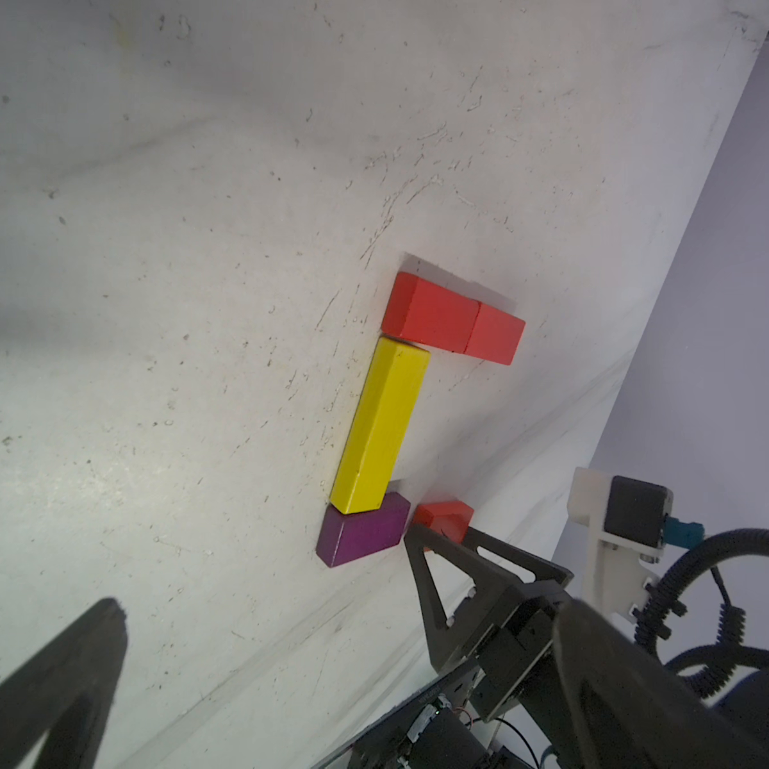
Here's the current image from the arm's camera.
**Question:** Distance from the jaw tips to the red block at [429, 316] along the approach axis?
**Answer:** 5.8 inches

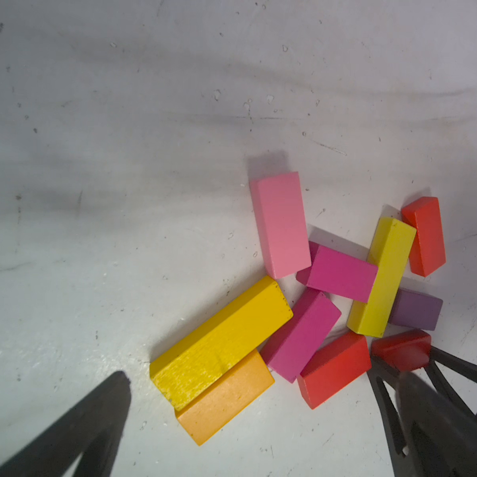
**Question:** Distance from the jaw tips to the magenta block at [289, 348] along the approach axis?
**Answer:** 2.7 inches

